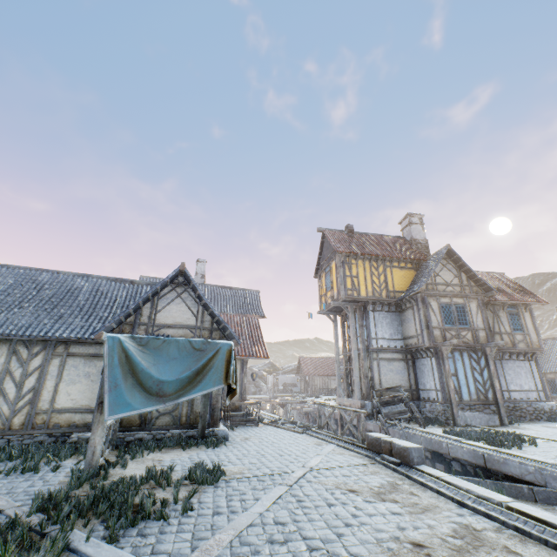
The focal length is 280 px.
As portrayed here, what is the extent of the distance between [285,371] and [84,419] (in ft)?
193

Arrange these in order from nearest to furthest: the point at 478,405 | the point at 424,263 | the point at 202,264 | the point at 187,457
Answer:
the point at 187,457, the point at 478,405, the point at 424,263, the point at 202,264

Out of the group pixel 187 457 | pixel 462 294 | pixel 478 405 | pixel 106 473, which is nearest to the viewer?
pixel 106 473

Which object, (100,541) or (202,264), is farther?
(202,264)

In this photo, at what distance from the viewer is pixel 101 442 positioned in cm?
636

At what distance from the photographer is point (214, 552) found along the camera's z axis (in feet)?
11.6

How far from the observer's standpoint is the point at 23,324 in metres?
9.42

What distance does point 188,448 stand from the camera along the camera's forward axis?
8.85 meters

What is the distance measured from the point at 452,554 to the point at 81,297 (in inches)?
521

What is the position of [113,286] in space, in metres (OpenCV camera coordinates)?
(-7.40, 0.37, 12.50)

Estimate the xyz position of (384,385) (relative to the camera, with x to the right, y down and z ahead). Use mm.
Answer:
(6289, 6392, 16562)

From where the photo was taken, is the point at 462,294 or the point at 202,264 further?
the point at 202,264

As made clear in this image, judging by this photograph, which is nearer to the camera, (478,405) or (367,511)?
(367,511)

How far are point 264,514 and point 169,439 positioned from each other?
578 cm

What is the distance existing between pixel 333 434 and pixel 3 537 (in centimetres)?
935

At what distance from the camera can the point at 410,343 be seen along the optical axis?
17.1 m

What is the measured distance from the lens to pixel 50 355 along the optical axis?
950 centimetres

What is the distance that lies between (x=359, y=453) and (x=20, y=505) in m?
7.89

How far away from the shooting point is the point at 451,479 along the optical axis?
19.3ft

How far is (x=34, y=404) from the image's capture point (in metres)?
8.98

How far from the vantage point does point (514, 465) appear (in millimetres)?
7715

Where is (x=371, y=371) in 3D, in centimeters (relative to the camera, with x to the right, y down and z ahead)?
(557, 557, 1673)

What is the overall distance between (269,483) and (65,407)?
7.58 meters
